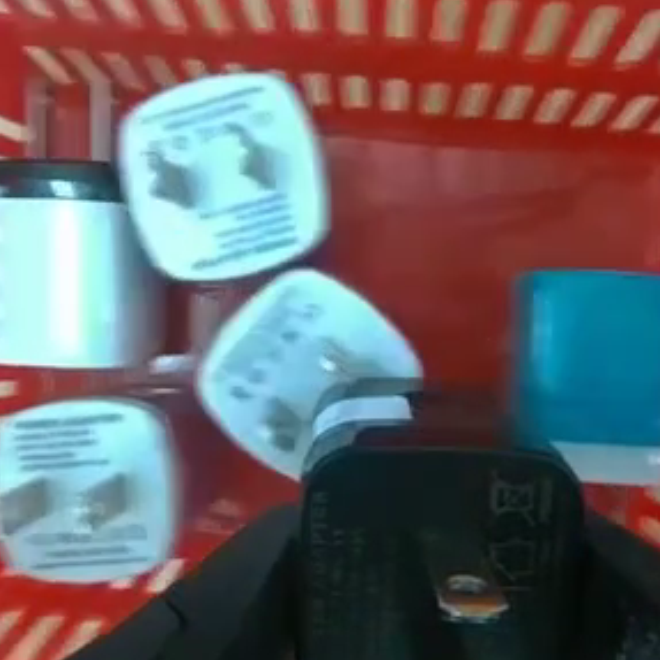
<question>Would a gripper moving from the white adapter at (219, 143) to the light blue block at (603, 318) need to go leftward in the frame?
A: no
B: yes</question>
<answer>A</answer>
<question>Suppose the light blue block at (603, 318) stays put and the white adapter at (219, 143) is blown away from it. Would the white adapter at (219, 143) drift to the right in the photo?
A: yes
B: no</question>
<answer>B</answer>
